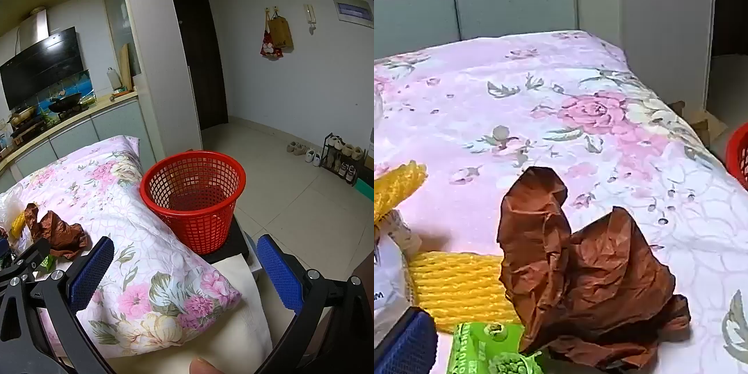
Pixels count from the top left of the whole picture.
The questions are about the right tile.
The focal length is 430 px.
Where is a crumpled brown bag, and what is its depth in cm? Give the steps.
Location: (593, 276)
Opposite edges: (519, 317), (641, 231)
Apparent span = sqrt((641 - 519)^2 + (317 - 231)^2) = 149 px
Real span: about 5.9 cm
Depth = focal length * real span / apparent span = 430 * 5.9 / 149 = 17.0 cm
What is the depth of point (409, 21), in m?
1.056
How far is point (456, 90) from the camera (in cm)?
42.6
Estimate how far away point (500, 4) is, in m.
1.154
